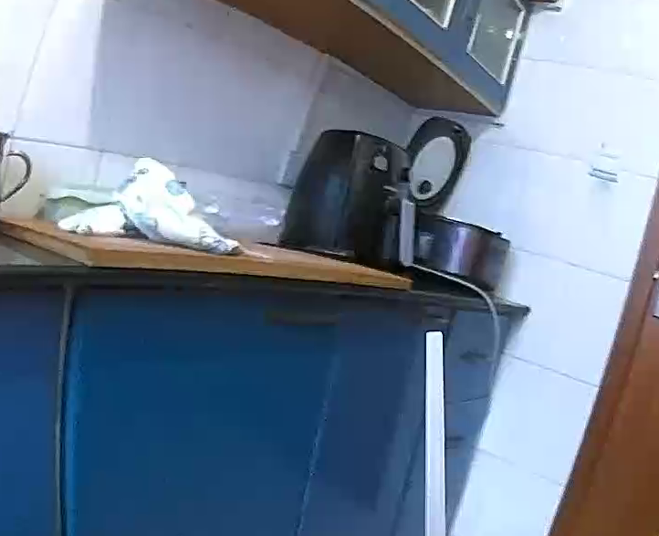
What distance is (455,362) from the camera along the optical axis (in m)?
1.266

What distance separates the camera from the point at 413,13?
1148 millimetres

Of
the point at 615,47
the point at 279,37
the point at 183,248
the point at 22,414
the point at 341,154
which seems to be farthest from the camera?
the point at 615,47

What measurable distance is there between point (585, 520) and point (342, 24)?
1.382 meters

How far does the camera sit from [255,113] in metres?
1.304

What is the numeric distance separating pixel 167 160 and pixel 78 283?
671mm

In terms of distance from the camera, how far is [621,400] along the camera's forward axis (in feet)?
4.186

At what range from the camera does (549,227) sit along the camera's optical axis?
1.476 metres

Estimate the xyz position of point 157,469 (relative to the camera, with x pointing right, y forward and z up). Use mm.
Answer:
(-225, 659, -239)

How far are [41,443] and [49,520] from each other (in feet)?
0.311

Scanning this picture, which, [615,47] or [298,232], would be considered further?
[615,47]

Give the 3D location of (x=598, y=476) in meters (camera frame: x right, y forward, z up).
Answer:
(0.701, 1.279, -0.526)

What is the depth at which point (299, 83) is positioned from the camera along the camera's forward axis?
1377mm

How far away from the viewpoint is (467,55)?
4.458 ft

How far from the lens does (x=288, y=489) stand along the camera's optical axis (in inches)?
34.90

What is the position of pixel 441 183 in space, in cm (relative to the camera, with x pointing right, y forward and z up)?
(31.1, 160.8, 25.2)

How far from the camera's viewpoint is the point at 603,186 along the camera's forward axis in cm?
139.7

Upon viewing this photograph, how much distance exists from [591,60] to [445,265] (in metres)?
0.768

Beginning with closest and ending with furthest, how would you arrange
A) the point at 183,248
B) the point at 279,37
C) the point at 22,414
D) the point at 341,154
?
the point at 22,414 → the point at 183,248 → the point at 341,154 → the point at 279,37

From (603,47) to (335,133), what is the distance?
86.0 centimetres

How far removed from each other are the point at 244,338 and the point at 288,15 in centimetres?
79.1

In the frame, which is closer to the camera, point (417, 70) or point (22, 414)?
point (22, 414)

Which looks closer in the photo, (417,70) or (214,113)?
(214,113)
